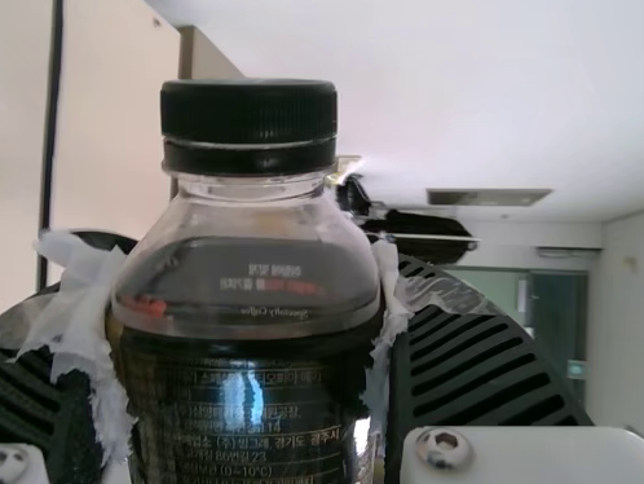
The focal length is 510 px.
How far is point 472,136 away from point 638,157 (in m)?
0.564

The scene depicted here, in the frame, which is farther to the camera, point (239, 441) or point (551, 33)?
point (551, 33)

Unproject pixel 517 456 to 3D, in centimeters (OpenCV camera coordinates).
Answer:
(2.5, 2.8, 6.6)

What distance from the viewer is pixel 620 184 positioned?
195.5cm

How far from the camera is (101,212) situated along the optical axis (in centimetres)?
73.4

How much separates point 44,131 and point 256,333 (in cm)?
64.2

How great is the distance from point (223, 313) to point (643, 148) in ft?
5.748

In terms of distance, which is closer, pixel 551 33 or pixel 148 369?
pixel 148 369

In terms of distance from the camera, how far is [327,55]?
1.034 meters

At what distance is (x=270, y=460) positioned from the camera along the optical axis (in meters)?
0.092

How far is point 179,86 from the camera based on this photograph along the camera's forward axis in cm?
9.5

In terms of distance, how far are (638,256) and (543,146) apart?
6.048 feet

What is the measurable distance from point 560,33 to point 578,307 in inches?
130.03

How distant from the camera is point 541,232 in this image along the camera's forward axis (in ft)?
11.555

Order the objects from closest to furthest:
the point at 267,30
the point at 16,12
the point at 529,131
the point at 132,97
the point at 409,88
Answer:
the point at 16,12, the point at 132,97, the point at 267,30, the point at 409,88, the point at 529,131

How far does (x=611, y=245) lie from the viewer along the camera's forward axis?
129.40 inches

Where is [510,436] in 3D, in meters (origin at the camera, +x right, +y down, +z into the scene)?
(0.025, 0.026, 0.068)

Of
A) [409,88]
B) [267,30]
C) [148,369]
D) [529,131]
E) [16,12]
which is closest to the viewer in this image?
[148,369]

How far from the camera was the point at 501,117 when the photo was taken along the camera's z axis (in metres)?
1.326

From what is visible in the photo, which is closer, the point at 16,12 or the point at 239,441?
the point at 239,441

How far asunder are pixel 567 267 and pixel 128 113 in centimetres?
354.5

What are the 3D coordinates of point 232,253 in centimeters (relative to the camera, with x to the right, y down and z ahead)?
(-1.7, 0.2, 9.4)

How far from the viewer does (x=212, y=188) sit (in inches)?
3.89
